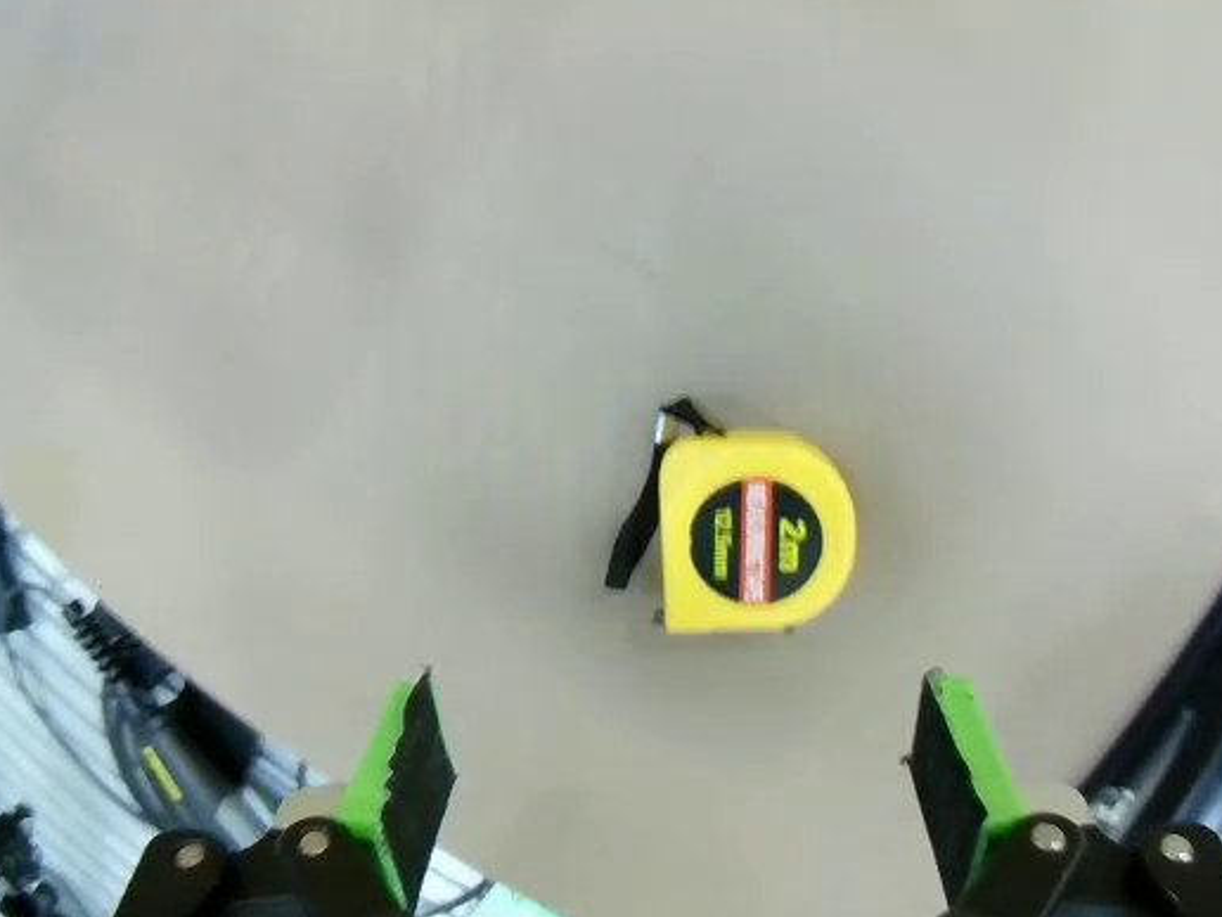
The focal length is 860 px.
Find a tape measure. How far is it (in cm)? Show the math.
Position in the image: (751, 508)
Edge pixels: (636, 502), (847, 571)
Span in pixels = sqrt((847 - 636)^2 + (571 - 502)^2) = 222 px
True span: about 6.8 cm
Distance from the camera = focal length * true span / span in pixels = 860 * 6.8 / 222 = 26.3 cm
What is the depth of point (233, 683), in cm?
30.2
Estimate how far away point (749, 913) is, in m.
0.30
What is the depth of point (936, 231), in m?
0.25
